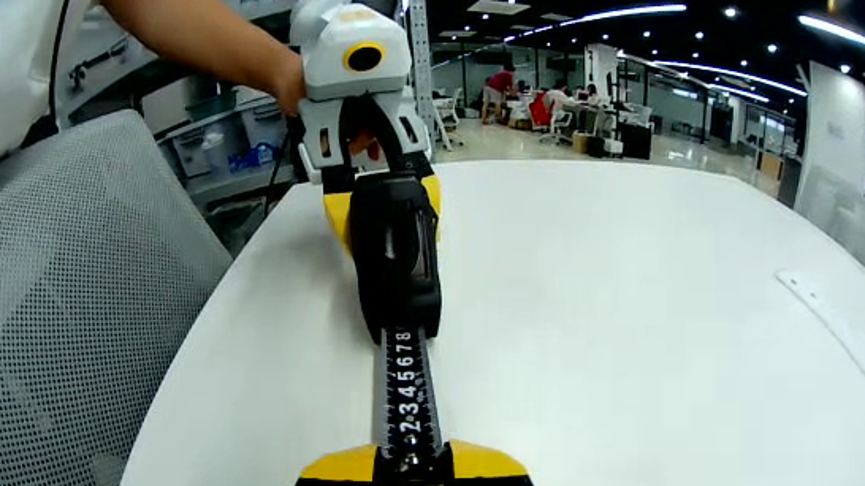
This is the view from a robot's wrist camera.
### Confirm or deny: the blade is wider than 50mm. Write 1 for yes and 0 for no.
0

### Tell me the distance from the viewpoint to the blade.
116mm

